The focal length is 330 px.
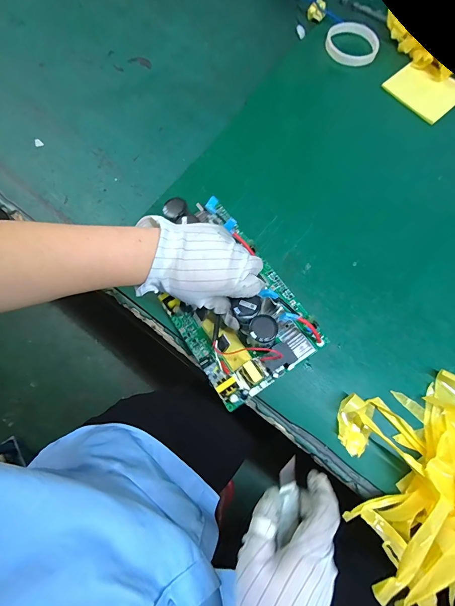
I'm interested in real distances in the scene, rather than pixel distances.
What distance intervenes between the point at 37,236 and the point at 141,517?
0.836ft

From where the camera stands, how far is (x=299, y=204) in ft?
1.54

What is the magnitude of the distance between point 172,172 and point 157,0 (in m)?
0.39

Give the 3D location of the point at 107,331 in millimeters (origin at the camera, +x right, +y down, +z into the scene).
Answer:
(-424, 102, 1151)

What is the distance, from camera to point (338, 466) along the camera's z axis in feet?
1.20

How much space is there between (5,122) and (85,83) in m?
0.14

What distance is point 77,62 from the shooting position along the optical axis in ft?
1.80

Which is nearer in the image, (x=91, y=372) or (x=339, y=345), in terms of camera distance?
(x=339, y=345)

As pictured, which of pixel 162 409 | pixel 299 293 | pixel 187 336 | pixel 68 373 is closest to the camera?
pixel 187 336

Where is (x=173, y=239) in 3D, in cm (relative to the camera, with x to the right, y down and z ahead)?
(-5.0, -6.0, 30.5)

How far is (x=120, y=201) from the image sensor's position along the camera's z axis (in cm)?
46.7

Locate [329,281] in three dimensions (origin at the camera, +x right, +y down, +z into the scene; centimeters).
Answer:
(13.6, -2.8, 43.4)

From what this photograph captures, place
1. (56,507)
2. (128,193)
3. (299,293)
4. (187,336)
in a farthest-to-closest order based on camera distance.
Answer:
(128,193)
(299,293)
(187,336)
(56,507)

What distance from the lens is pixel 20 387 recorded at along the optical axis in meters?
1.08

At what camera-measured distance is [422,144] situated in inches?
20.30

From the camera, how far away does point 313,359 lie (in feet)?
1.31

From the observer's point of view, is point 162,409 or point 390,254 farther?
point 162,409

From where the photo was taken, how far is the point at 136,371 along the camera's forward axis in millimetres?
1098

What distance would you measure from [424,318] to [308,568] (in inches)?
12.37

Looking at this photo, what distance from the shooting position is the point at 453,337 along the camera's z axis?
1.352 feet

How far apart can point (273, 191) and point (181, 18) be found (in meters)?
0.40

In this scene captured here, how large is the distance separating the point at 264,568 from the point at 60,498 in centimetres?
16.3

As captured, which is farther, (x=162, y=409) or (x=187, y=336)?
(x=162, y=409)
